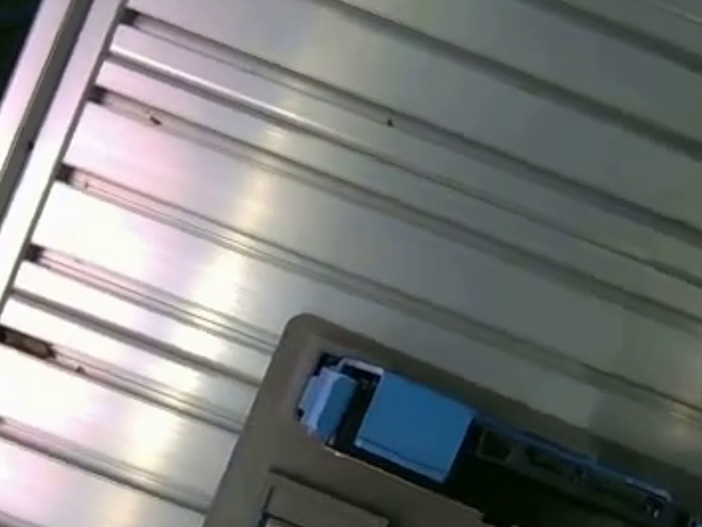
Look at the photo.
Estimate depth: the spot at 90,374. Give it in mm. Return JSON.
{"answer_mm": 360}

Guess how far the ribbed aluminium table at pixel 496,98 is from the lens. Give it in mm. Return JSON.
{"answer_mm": 385}

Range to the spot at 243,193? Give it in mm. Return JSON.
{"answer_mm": 373}

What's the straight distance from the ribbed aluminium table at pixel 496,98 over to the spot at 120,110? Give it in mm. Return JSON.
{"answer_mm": 179}

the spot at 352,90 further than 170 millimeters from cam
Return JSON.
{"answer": true}

